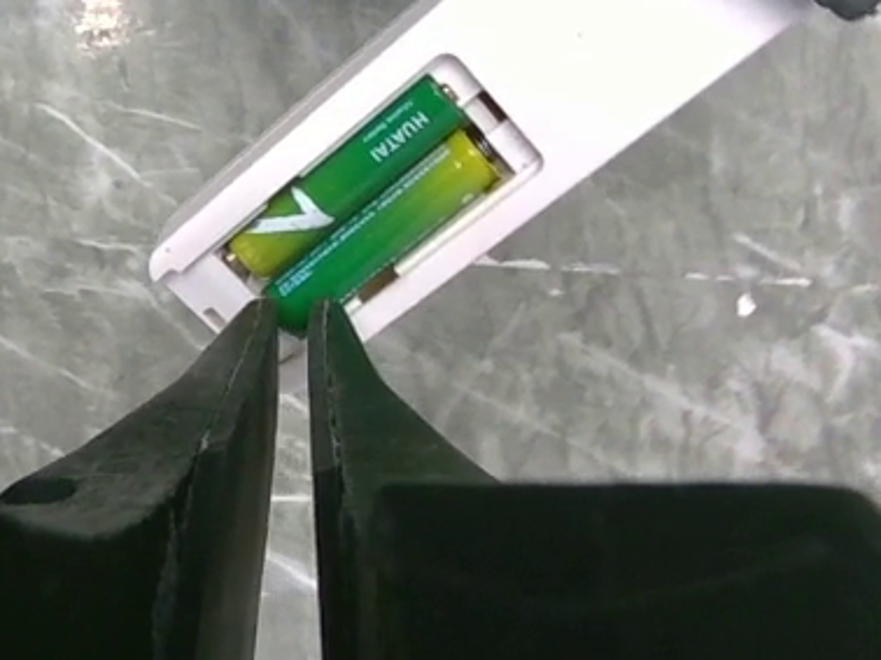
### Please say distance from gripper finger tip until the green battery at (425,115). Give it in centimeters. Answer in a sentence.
It measures 4.1 cm.

